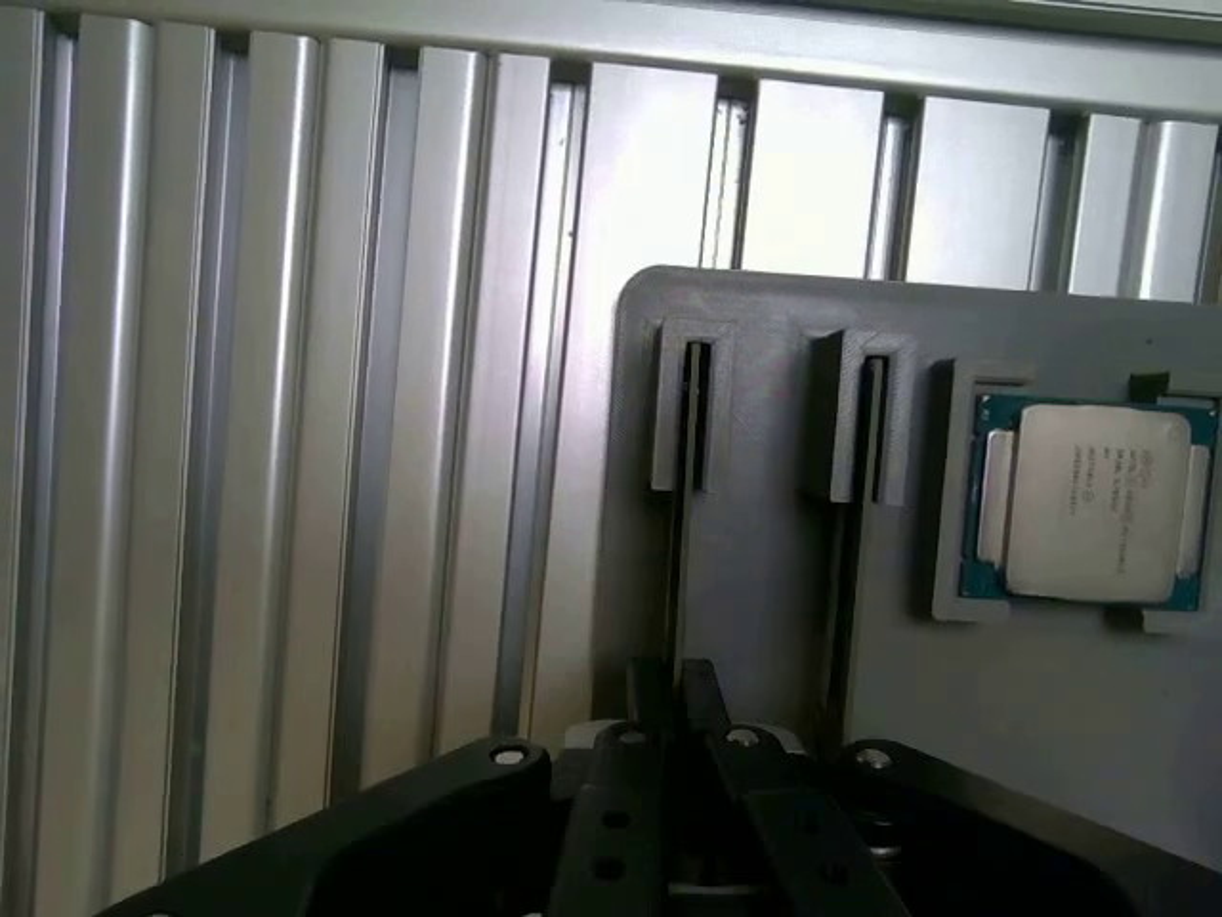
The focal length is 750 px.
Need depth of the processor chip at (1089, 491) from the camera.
Roughly 0.159 m.
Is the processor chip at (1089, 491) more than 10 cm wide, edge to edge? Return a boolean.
False
